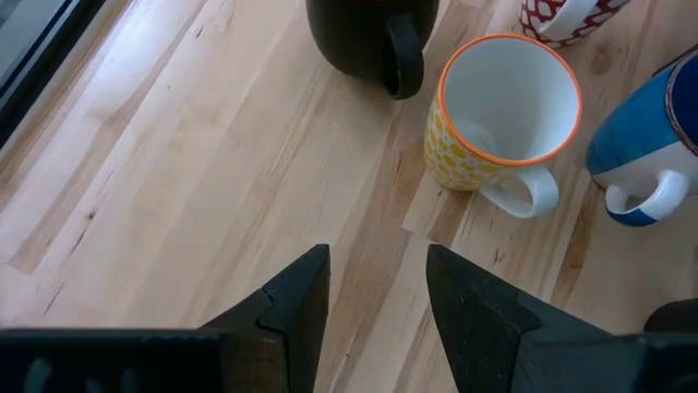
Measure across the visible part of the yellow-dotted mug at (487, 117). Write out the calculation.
Physical span ≈ 8.1 cm
Edges: (434, 102), (569, 140)
Span in pixels = √((569 − 434)² + (140 − 102)²) = 140 px
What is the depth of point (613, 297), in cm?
28.1
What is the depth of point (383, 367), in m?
0.28
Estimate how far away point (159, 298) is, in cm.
28.9
